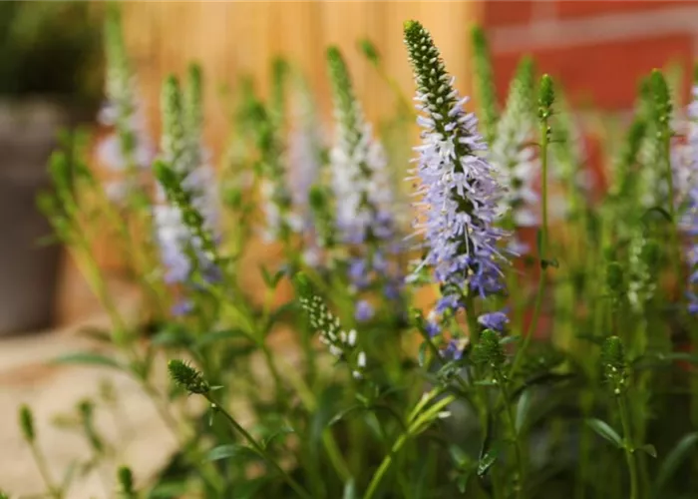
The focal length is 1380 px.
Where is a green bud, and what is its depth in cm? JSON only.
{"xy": [484, 81], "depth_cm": 58.2}
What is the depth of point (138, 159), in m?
0.714
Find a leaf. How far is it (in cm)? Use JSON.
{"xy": [88, 359], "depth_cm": 62.2}
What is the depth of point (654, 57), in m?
0.904
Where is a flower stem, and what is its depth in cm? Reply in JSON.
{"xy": [540, 249], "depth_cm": 50.2}
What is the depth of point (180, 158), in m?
0.639
